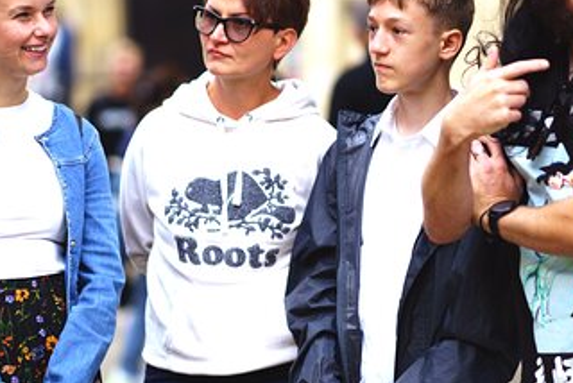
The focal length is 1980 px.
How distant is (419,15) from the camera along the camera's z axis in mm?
3863

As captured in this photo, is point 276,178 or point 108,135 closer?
point 276,178

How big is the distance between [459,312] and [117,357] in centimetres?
588

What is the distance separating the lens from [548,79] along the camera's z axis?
3709mm

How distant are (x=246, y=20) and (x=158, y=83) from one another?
5505mm

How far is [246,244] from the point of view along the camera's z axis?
422cm

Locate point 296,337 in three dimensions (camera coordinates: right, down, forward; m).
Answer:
(0.02, 0.29, 3.99)

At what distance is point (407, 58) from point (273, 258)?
598mm

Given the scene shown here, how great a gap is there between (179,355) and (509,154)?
913 mm

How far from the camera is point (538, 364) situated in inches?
143

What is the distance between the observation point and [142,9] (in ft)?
69.3

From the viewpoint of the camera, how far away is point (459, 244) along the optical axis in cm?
382

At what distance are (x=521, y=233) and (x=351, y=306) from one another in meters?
0.53

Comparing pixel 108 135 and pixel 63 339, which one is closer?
pixel 63 339

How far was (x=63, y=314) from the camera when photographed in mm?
4156

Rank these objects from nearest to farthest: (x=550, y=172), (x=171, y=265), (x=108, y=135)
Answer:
(x=550, y=172) < (x=171, y=265) < (x=108, y=135)

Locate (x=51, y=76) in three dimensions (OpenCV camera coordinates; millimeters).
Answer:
(-1696, -833, 14291)

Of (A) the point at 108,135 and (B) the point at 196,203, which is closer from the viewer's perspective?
(B) the point at 196,203

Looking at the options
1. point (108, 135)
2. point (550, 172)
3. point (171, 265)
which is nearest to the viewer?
point (550, 172)

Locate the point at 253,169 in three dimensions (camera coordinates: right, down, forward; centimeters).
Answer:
(-7, -5, 425)

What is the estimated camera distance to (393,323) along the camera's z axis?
12.8 feet

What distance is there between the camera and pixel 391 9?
3.87 m

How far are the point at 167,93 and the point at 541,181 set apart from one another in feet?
20.3
